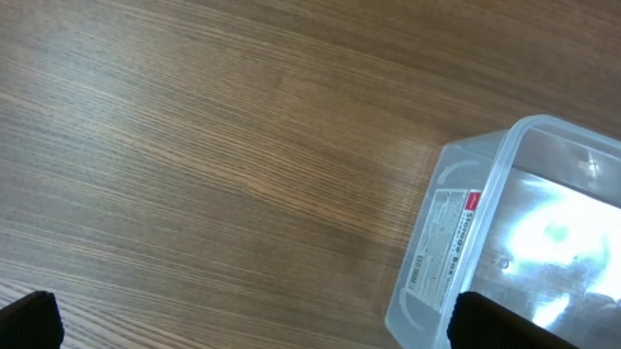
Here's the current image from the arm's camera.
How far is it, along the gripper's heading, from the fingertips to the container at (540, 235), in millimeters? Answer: About 218 millimeters, forward only.
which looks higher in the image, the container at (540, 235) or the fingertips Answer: In the image, the container at (540, 235) appears higher than the fingertips.
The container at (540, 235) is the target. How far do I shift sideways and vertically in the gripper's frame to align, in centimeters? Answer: Move the gripper 24.0 centimeters right and 13.5 centimeters down.
